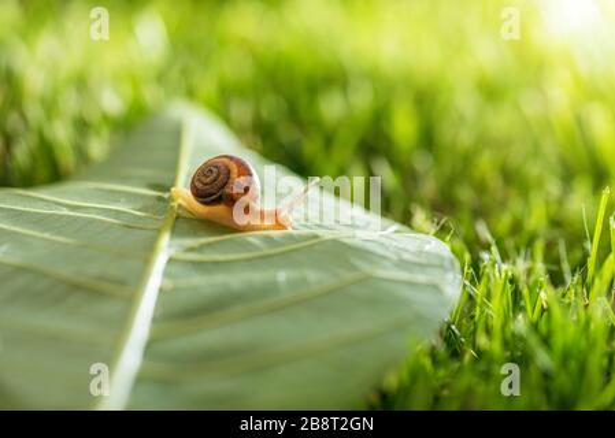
- Could a parallel gripper set to 4 cm close around the snail at pixel x=233, y=196? Return a boolean.
= true
- Check whether the width of the brown spiral shell at pixel x=223, y=181 is under 4 cm. Return a boolean.
= true
